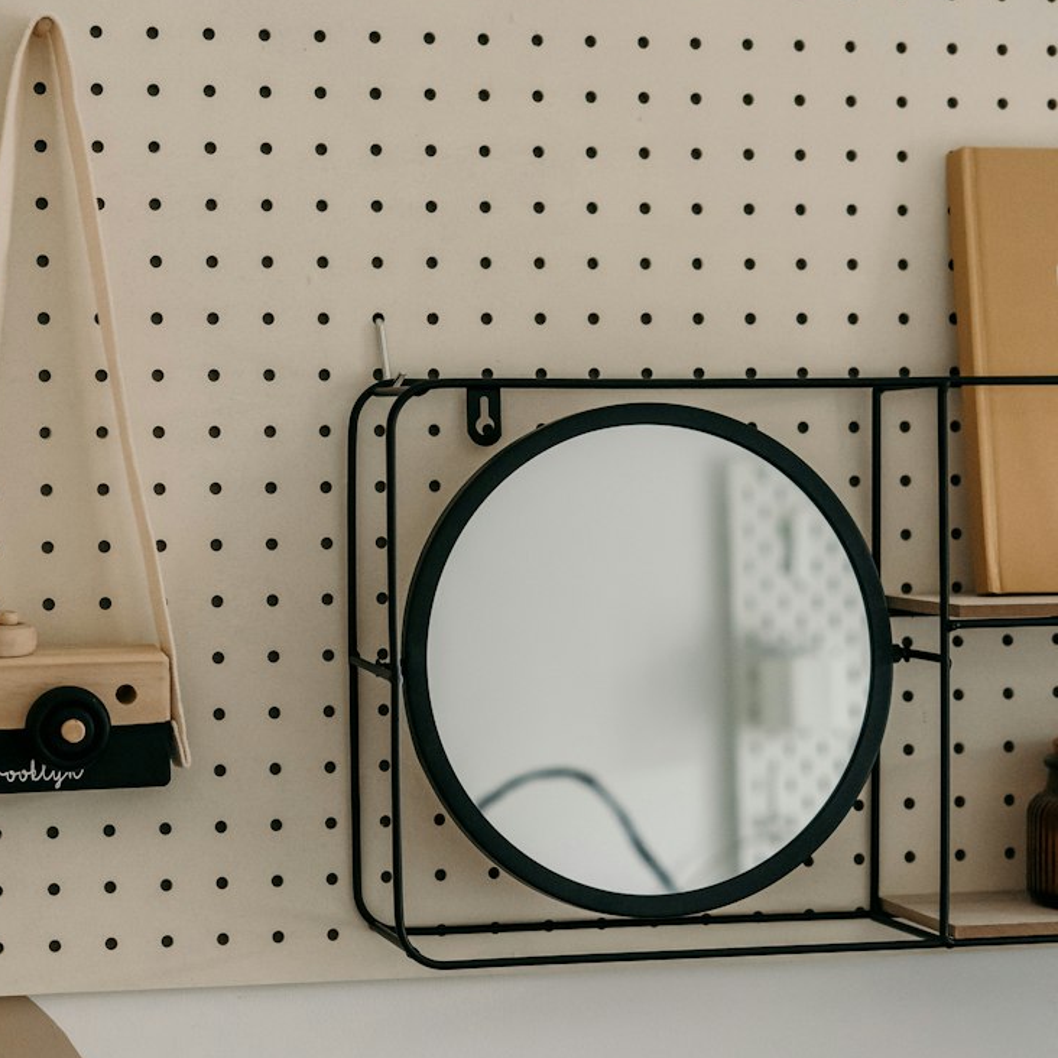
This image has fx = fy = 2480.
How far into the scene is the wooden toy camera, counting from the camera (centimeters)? 107.4
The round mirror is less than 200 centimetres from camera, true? Yep.
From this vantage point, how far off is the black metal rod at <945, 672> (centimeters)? 111.7
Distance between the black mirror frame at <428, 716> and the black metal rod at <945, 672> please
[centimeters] 23.6
